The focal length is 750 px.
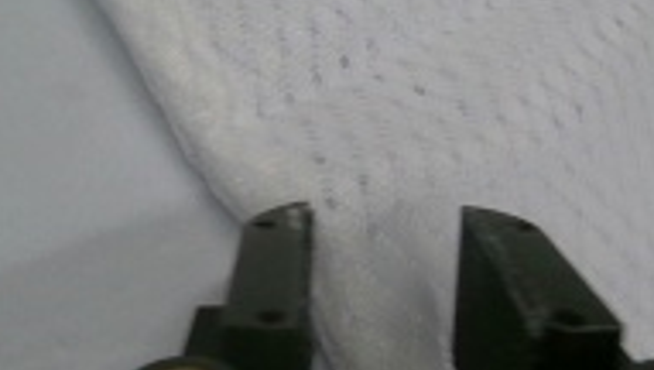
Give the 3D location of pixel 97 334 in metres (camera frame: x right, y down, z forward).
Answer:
(-0.032, 0.021, 0.101)

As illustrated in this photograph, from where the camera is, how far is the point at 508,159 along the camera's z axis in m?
0.12

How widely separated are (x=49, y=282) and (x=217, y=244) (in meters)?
0.03

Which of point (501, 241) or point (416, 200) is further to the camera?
point (416, 200)

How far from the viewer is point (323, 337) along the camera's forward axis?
0.318ft

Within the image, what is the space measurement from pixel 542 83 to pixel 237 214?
59mm

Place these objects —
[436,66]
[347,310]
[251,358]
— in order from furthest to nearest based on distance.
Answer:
1. [436,66]
2. [347,310]
3. [251,358]

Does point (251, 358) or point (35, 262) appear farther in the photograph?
point (35, 262)

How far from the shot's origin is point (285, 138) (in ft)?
0.37

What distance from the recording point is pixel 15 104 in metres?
0.11

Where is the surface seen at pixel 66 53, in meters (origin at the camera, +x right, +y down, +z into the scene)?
(-0.040, -0.020, 0.116)

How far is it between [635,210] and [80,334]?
3.67 inches

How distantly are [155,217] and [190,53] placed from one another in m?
0.03

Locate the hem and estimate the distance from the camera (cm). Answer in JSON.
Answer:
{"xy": [381, 313], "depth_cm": 10.0}

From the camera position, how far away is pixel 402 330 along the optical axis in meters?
0.10

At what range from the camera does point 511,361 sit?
77 mm

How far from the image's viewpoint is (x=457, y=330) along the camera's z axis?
3.79 inches

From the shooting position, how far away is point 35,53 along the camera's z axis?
114mm
